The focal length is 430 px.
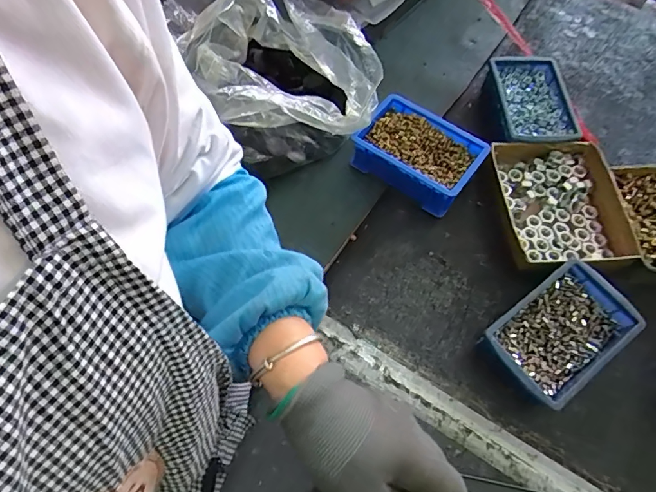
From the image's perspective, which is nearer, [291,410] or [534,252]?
[291,410]

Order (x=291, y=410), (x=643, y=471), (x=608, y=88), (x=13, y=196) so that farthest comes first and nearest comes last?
(x=608, y=88) → (x=643, y=471) → (x=291, y=410) → (x=13, y=196)

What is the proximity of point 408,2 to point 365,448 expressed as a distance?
608 millimetres

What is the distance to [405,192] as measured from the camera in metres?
0.55

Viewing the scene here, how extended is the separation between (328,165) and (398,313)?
213 mm

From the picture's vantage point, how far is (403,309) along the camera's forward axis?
48.9 cm

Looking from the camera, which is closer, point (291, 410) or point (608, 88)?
point (291, 410)

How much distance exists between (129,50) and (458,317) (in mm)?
421

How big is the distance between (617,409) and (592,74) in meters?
0.50

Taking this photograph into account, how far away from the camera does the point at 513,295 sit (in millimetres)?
498

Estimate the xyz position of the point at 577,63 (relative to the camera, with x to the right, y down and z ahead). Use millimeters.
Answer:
(394, -288, 680)

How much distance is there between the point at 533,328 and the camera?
45.9 cm

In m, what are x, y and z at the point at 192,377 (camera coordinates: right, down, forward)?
(-0.068, 0.066, 0.216)

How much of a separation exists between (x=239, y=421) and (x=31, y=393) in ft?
0.77

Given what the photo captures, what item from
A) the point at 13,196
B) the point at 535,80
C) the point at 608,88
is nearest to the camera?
the point at 13,196

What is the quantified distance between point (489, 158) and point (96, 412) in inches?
19.43

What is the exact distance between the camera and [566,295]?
0.47m

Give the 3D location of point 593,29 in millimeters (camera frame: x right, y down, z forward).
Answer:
(432, -353, 704)

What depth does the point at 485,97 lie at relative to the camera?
594mm

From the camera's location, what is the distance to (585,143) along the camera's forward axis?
55.2 cm

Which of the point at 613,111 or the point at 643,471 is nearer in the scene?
the point at 643,471

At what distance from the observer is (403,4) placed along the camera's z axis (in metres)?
0.63

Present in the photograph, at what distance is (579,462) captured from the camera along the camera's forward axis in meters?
0.43
